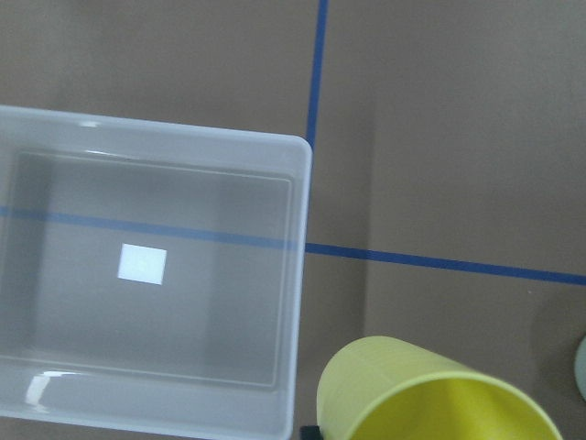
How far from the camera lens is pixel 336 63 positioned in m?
0.458

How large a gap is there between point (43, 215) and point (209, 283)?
0.603 feet

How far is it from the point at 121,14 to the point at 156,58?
0.206ft

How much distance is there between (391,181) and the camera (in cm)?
44.7

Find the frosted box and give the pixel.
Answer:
[298,276]

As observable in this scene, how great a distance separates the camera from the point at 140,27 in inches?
17.99

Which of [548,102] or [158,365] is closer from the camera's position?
[158,365]

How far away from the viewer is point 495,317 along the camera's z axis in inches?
17.17

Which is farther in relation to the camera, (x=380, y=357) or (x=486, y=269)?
(x=486, y=269)

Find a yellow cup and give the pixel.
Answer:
(430, 395)

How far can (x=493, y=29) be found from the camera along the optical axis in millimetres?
466

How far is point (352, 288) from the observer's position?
1.430 feet

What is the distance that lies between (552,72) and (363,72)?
0.683 feet

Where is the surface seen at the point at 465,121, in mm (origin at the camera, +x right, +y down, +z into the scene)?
(184, -108, 455)

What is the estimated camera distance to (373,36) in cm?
46.2

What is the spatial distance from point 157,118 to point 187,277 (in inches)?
6.67

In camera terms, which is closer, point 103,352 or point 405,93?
point 103,352

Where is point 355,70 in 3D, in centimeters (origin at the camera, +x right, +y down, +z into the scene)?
(6.7, -16.4, 45.8)

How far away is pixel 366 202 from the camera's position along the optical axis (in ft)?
1.459
